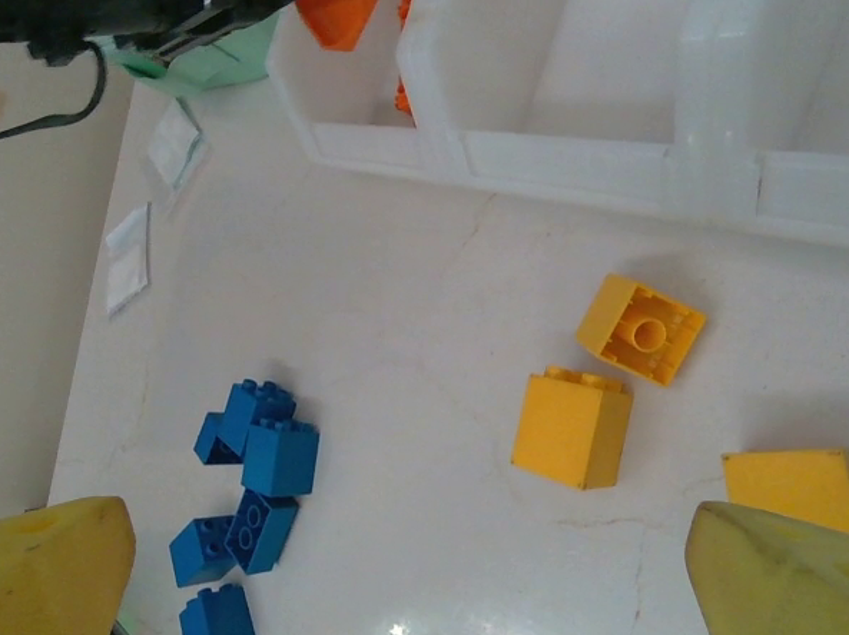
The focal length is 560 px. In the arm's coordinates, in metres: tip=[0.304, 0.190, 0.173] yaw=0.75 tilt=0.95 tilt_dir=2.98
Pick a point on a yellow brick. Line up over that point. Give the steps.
Yellow brick: pixel (801, 484)
Going straight down, the gripper lands at: (686, 490)
Offset right in the picture ≈ 0.040 m
Offset up in the picture ≈ 0.005 m
Picture right, in the arm's axes = (cos(yaw), sin(yaw)) = (cos(0.75), sin(0.75)) = (0.732, 0.682)
Picture up, in the arm's axes = (-sin(yaw), cos(yaw)) = (-0.682, 0.732)
Move = offset right · picture right + offset up · picture up = 0.040 · (0.732, 0.682) + 0.005 · (-0.682, 0.732) = (0.026, 0.031) m
New position = tip + move = (0.304, 0.190) + (0.026, 0.031) = (0.330, 0.221) m
Length of the move = √(0.026² + 0.031²) = 0.040 m
Lined up before moving (within 0.02 m)? 0.040 ≥ 0.02, so no
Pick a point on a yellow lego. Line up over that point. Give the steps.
Yellow lego: pixel (642, 332)
Going straight down, the gripper lands at: (686, 490)
Offset right in the picture ≈ -0.006 m
Offset up in the picture ≈ 0.060 m
Picture right, in the arm's axes = (cos(yaw), sin(yaw)) = (cos(0.75), sin(0.75)) = (0.732, 0.682)
Picture up, in the arm's axes = (-sin(yaw), cos(yaw)) = (-0.682, 0.732)
Move = offset right · picture right + offset up · picture up = -0.006 · (0.732, 0.682) + 0.060 · (-0.682, 0.732) = (-0.045, 0.040) m
New position = tip + move = (0.304, 0.190) + (-0.045, 0.040) = (0.259, 0.230) m
Length of the move = √((-0.045)² + 0.040²) = 0.060 m
Lined up before moving (within 0.02 m)? 0.060 ≥ 0.02, so no
